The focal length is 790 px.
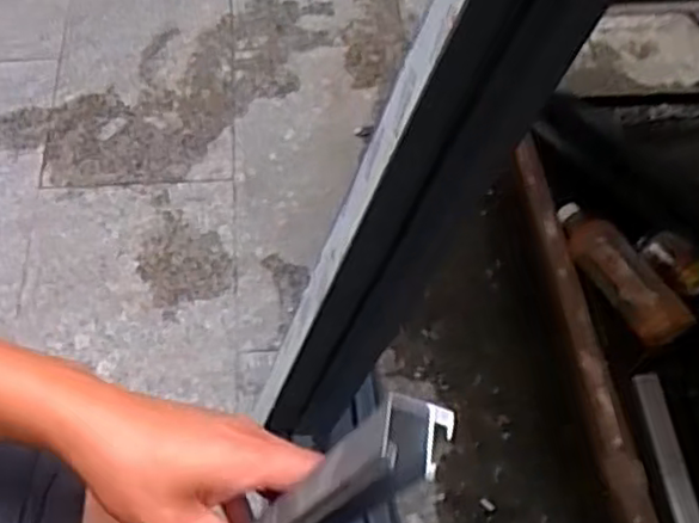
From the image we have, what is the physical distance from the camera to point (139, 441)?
16.78 inches

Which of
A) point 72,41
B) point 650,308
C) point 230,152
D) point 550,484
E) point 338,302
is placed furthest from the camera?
point 72,41

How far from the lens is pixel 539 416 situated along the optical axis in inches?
38.16

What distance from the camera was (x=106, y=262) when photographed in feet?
3.484

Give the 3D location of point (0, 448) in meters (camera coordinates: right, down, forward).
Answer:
(-0.251, 0.134, 0.533)

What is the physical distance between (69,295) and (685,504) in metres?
0.777

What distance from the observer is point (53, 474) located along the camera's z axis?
0.540 meters

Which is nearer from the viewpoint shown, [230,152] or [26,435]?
[26,435]

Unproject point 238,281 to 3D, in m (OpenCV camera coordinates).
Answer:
(-0.155, 0.027, 1.061)

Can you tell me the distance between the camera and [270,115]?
1.248 m

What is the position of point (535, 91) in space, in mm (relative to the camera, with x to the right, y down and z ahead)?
(109, -103, 504)

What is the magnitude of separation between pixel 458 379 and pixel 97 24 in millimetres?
872

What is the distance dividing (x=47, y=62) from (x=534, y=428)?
0.959m

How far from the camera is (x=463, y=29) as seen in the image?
478 millimetres

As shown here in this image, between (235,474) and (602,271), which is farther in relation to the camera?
(602,271)

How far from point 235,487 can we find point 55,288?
0.691 meters

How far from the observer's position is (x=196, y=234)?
3.614ft

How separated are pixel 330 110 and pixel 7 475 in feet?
2.755

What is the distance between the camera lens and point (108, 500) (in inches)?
16.61

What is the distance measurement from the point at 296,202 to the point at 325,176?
0.059 m

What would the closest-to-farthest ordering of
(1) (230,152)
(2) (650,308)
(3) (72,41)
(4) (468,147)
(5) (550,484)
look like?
(4) (468,147) → (5) (550,484) → (2) (650,308) → (1) (230,152) → (3) (72,41)

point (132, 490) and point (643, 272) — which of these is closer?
point (132, 490)

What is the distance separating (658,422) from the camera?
95.1 centimetres
